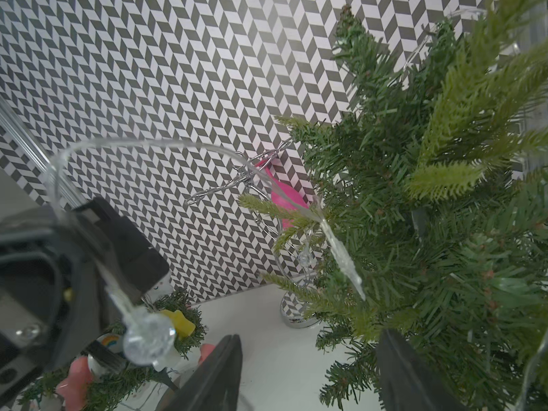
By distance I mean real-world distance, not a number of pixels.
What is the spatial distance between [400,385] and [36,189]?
1043 millimetres

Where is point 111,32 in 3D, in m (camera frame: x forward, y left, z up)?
(0.534, 0.359, 0.359)

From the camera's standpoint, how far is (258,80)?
1.643 ft

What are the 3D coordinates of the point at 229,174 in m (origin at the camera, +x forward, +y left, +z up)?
(0.618, 0.115, 0.077)

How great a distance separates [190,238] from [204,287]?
192mm

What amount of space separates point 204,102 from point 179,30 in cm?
13.5

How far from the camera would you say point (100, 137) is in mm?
664

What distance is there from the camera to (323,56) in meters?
0.446

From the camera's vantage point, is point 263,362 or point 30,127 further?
point 30,127

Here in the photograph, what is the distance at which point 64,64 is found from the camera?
0.596 metres

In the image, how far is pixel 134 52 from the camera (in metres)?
0.542

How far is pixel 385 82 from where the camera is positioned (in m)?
0.132

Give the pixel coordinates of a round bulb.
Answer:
[149, 340]

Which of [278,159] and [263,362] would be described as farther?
[278,159]

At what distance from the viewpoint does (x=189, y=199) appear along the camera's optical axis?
26.92 inches

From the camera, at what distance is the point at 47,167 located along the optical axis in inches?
28.95

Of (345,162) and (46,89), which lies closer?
(345,162)

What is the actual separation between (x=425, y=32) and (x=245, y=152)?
411 millimetres
